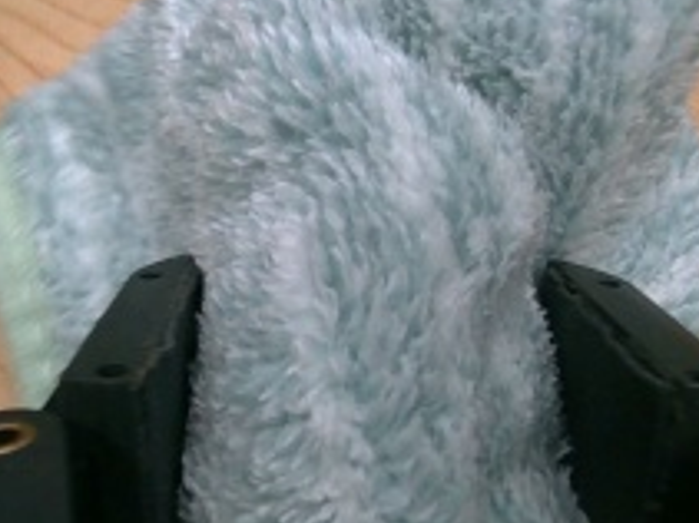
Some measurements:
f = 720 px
How much distance lies between pixel (140, 326) and pixel (422, 488), point to point? (Unit: centimetres) Reply in plain English.
It comes to 3.7 centimetres.
Depth reading at pixel (419, 273)? (Unit: centimetres) Reply in plain English.
Looks like 8.7 centimetres.
Estimate how far from the lens pixel (432, 233) is. (Unit: centimetres) Reply in plain English.
Roughly 8.8 centimetres from the viewpoint.
How far into the scene is pixel (462, 382), counting from the camera? (Unit: centimetres) Reply in plain English.
About 8.7 centimetres from the camera.
How much distance separates the camera from pixel (455, 448)? (Unit: centimetres) Reply in plain English.
Its depth is about 8.4 centimetres.
How far away from the viewer does pixel (140, 326) sit? (Unit: centimetres) Reply in plain English.
I'd say 8.1 centimetres.
What depth would a depth sensor at the camera report for pixel (379, 408)? (Unit: centimetres) Reply in plain English.
That's 8.5 centimetres.
